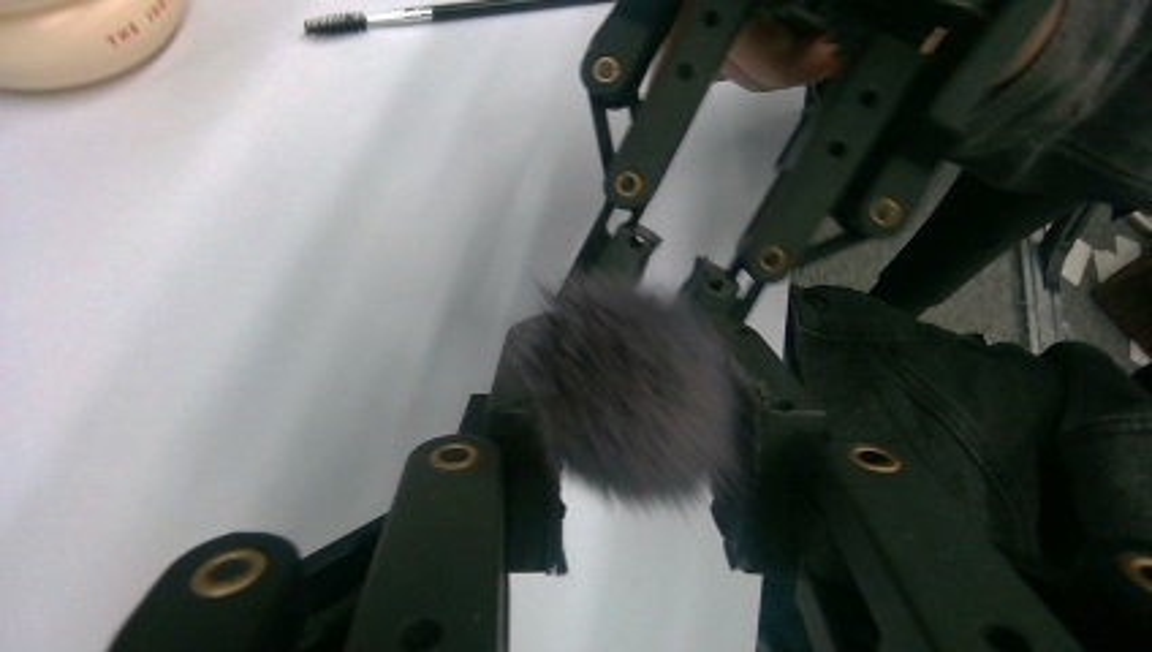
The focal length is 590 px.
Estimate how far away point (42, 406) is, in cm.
18.2
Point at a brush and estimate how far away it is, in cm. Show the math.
Position in the image: (620, 359)
Endpoints: (626, 283), (626, 501)
Apparent size = 501 − 283 = 218 px
Actual size ≈ 3.0 cm
Distance from the camera = focal length × actual size ÷ apparent size = 590 × 3.0 ÷ 218 = 8.1 cm
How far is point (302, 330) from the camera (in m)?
0.207
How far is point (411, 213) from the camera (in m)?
0.233
